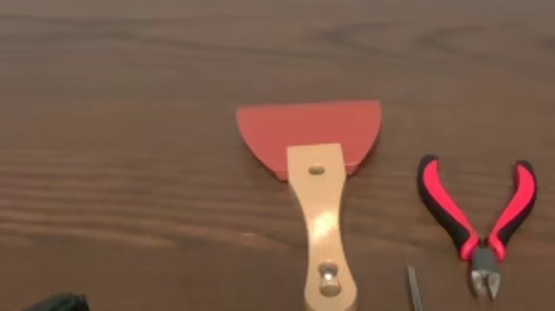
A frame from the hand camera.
Estimate how far from the lens the point at (x=227, y=186) is. Use centimeters. Just the number. 38.2
Estimate how far the point at (x=227, y=186) lies from the point at (x=198, y=41) in the physical scene. Use centimeters. Just the number. 19.8
Along the viewing direction, how far away is the point at (x=198, y=41) (centimeters)? Just the number. 53.6
For my depth test, please say which of the point at (x=198, y=280) and the point at (x=61, y=92) is the farther object. point at (x=61, y=92)
What distance is the point at (x=59, y=63) from the camera at (centimeters)? Just the number. 51.9
Tell me the distance between the camera and the point at (x=502, y=19). Use centimeters. Just the number. 53.6
